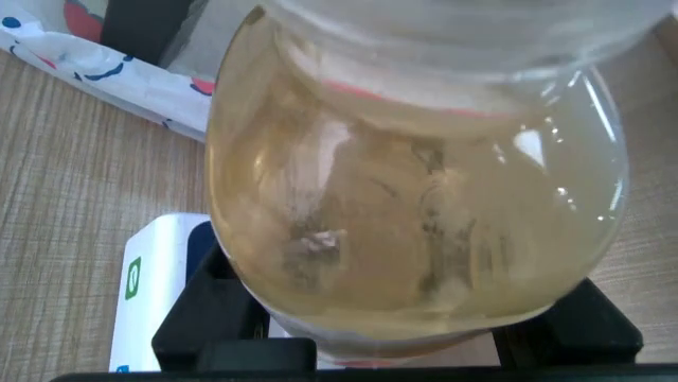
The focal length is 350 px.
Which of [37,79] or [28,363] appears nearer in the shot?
[28,363]

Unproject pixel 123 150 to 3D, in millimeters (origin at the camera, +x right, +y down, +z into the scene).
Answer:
(-120, -21, 192)

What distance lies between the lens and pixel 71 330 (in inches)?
5.84

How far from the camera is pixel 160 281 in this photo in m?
0.131

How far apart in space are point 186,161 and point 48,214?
0.075 metres

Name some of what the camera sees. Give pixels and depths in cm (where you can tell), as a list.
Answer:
- scanner [148, 287]: 13.4 cm
- bottle [412, 212]

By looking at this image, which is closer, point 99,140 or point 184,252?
point 184,252

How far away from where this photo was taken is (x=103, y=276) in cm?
16.3

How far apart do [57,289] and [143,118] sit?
103mm

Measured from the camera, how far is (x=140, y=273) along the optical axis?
0.144 metres

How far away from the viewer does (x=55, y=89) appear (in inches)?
7.13

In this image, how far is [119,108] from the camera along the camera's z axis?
19.9 centimetres

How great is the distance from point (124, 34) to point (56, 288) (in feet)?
0.472

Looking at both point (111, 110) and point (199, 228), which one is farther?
point (111, 110)

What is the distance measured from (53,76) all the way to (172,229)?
121 mm

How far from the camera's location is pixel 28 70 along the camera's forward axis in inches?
6.92

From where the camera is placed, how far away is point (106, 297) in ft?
0.526

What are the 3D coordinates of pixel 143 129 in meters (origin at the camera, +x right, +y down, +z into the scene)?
(-0.116, -0.035, 0.205)
